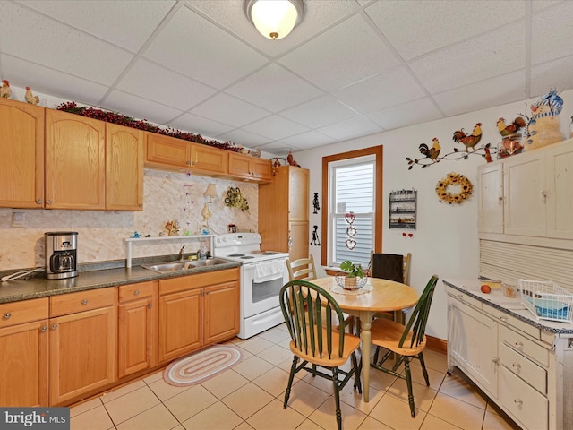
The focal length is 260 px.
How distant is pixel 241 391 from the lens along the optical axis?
221cm

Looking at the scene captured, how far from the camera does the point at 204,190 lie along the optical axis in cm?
357

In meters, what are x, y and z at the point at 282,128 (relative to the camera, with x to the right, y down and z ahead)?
(-0.05, -1.06, 3.23)

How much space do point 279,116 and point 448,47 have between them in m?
1.62

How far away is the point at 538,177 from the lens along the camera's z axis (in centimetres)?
192

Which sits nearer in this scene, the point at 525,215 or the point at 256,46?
the point at 256,46

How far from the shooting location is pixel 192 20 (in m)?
1.47

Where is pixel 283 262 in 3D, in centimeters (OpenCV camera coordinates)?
(-4, 67, 366)

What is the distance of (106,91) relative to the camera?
2303 mm

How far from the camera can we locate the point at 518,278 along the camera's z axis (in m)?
2.12

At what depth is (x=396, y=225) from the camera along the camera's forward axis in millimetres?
3262

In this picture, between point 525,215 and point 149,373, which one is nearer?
point 525,215

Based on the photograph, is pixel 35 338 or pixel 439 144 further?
pixel 439 144

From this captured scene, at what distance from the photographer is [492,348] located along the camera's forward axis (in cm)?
190

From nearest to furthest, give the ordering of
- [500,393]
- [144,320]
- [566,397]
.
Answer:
1. [566,397]
2. [500,393]
3. [144,320]

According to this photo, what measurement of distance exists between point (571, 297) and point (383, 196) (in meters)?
2.03

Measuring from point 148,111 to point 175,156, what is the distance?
0.51 meters

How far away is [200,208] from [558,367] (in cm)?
349

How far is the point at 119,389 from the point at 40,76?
2617mm

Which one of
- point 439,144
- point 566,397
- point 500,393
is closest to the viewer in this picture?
point 566,397

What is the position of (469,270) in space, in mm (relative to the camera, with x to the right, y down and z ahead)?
(1930, 581, 2762)

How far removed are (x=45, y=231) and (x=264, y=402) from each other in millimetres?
2423

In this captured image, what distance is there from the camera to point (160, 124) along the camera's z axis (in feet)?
10.3
